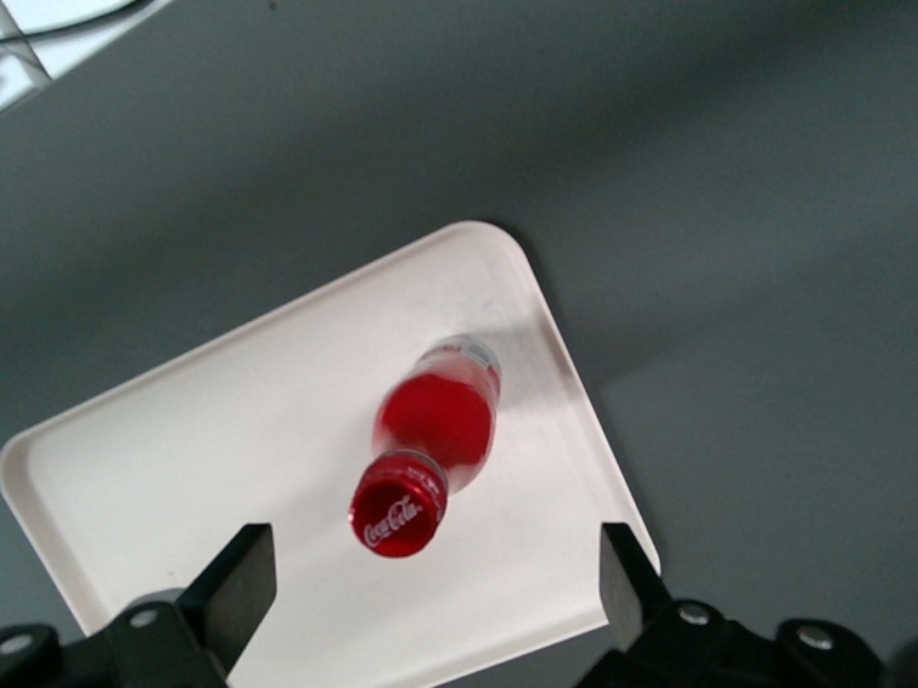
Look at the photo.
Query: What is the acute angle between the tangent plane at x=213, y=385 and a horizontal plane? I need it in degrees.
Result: 0°
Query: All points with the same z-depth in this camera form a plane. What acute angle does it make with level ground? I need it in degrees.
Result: 10°
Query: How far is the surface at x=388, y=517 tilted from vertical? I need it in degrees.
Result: 88°
